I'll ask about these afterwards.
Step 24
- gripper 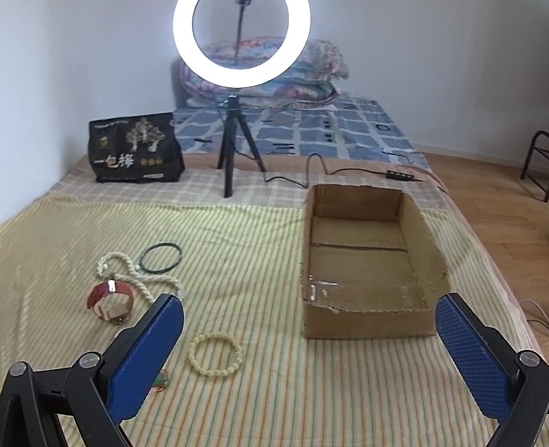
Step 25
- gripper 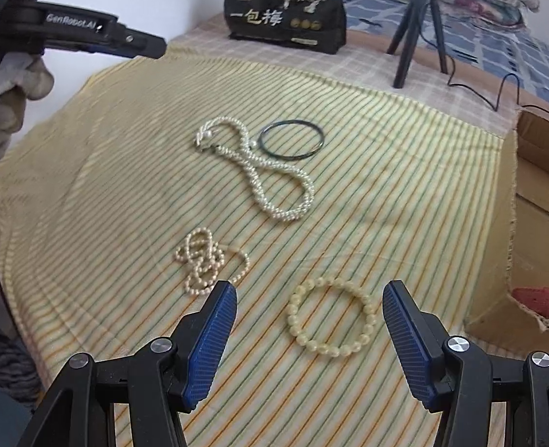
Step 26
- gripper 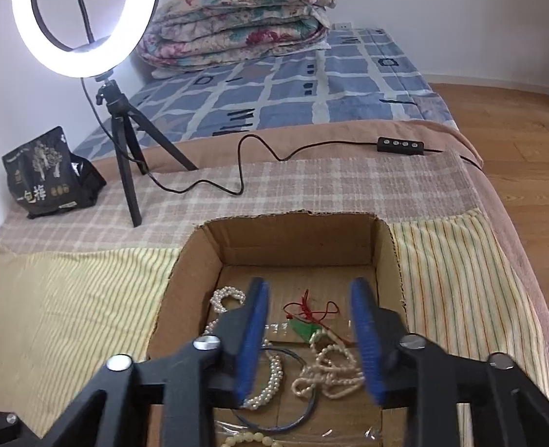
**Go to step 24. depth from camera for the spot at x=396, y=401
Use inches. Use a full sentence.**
The depth of the spot at x=396, y=401 is 9.8 inches.

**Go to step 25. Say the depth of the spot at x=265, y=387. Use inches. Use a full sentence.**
Along the camera's viewing axis, the spot at x=265, y=387 is 6.8 inches out.

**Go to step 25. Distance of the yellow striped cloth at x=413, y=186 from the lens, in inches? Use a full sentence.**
The distance from the camera to the yellow striped cloth at x=413, y=186 is 10.1 inches.

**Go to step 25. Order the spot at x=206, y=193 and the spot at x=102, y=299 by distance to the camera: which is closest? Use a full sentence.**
Between the spot at x=206, y=193 and the spot at x=102, y=299, the one that comes first in depth is the spot at x=102, y=299.

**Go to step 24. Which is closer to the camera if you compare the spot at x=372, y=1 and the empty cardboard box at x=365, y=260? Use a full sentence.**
For the spot at x=372, y=1 versus the empty cardboard box at x=365, y=260, closer to the camera is the empty cardboard box at x=365, y=260.

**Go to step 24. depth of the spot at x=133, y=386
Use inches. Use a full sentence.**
The camera is separated from the spot at x=133, y=386 by 2.8 inches.

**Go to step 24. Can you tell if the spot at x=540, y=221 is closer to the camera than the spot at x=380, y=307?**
No

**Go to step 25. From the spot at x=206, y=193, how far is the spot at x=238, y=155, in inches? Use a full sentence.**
The spot at x=206, y=193 and the spot at x=238, y=155 sit about 2.1 inches from each other.

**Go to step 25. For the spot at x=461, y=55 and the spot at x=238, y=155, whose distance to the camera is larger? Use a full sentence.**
Comparing the spot at x=238, y=155 and the spot at x=461, y=55, the more distant object is the spot at x=461, y=55.

